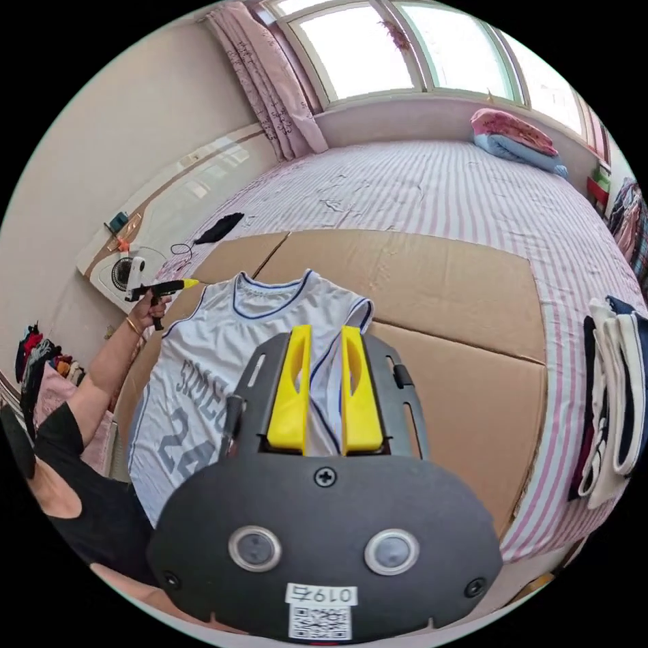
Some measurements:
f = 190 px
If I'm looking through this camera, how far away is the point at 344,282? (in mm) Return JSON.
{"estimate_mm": 362}
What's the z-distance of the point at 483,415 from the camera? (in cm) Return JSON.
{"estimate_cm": 17}
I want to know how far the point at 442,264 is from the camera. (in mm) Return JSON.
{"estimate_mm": 309}
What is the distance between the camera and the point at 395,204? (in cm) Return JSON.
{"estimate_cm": 51}
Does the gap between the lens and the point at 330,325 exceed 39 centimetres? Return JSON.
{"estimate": false}
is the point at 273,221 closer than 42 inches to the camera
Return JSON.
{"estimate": true}
